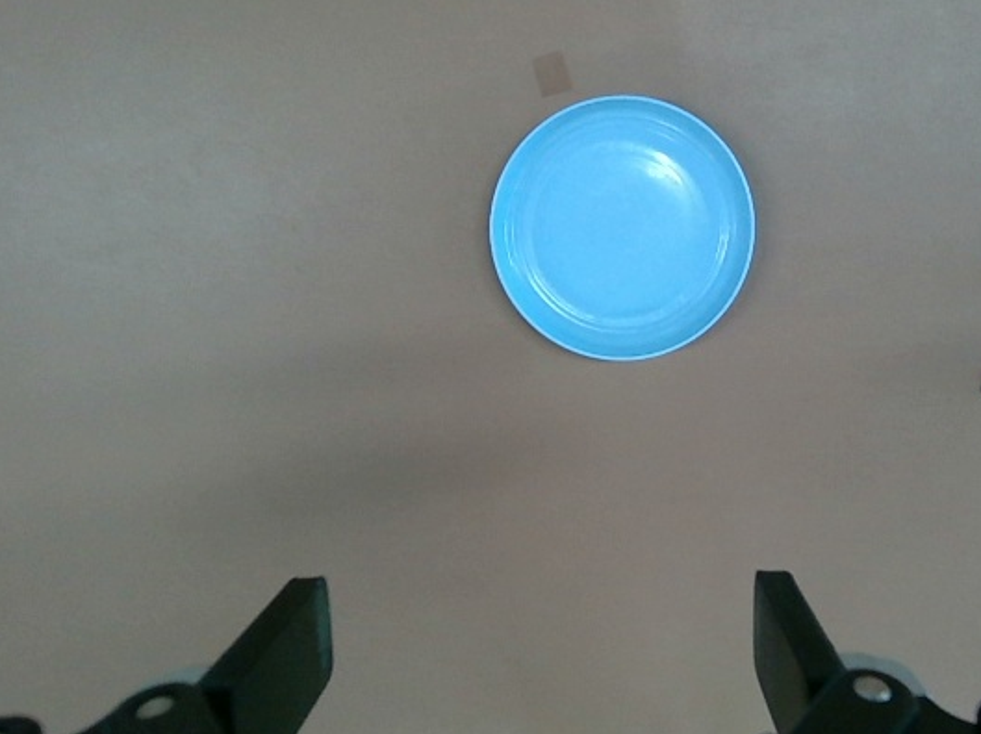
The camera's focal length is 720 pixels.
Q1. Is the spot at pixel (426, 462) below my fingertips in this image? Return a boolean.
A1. False

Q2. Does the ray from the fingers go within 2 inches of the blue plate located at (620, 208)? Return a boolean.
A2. False

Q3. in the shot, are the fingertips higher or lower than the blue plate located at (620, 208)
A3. Lower

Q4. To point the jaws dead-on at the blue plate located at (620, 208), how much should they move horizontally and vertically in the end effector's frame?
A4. Right 1.2 inches; up 4.4 inches

